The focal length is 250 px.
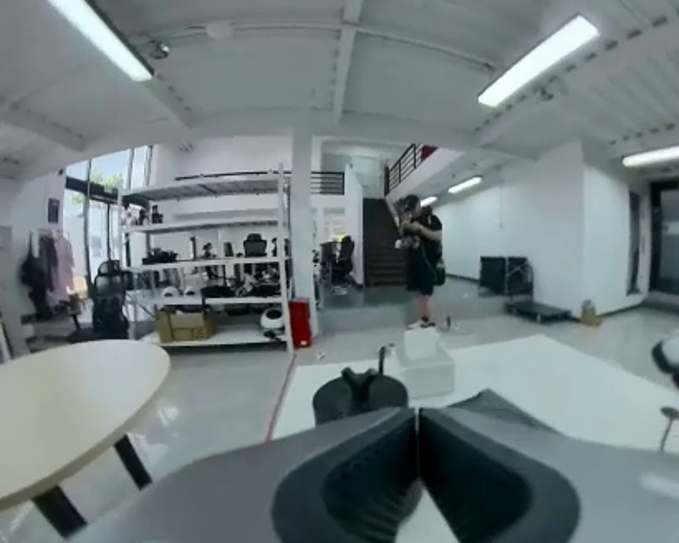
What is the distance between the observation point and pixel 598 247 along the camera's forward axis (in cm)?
236.1

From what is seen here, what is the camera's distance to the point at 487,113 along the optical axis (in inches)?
98.73

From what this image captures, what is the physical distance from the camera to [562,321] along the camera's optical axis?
8.495ft

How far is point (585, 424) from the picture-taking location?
249mm

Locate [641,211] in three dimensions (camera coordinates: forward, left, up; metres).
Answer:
(2.389, -5.344, 1.270)

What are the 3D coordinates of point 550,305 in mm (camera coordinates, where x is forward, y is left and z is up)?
(2997, -3282, -526)

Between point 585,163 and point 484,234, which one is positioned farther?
point 484,234

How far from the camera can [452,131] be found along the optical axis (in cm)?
306.8

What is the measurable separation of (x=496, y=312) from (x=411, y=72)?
139.16 inches

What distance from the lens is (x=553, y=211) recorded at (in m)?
2.848

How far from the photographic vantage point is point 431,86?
2248 mm

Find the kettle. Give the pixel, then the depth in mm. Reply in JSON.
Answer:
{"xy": [361, 396], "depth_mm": 243}

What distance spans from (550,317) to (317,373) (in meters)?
3.641

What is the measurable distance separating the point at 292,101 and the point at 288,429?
332.7 cm

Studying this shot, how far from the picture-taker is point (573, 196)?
245.9 cm

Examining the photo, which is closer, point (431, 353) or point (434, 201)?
point (431, 353)

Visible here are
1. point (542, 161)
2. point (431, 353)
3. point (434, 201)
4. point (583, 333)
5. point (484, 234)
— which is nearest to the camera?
point (431, 353)

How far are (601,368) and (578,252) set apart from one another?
133.99 inches
